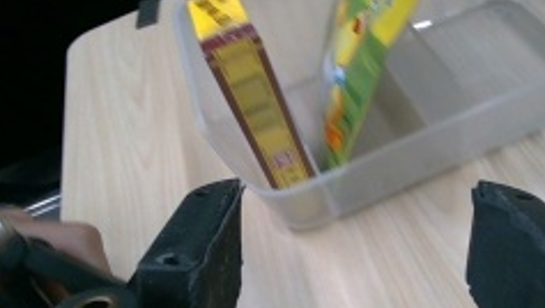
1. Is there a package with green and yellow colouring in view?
Yes, there is.
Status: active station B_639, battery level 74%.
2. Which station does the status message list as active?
The active station is B_639.
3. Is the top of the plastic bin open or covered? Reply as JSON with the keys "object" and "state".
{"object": "plastic bin", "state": "open"}
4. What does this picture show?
A clear plastic bin holding two colourful packages sits on a light wood-grain surface, with the dark jaws of a gripper in the foreground.
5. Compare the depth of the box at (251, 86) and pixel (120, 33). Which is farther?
pixel (120, 33)
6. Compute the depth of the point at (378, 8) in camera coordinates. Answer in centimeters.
21.2
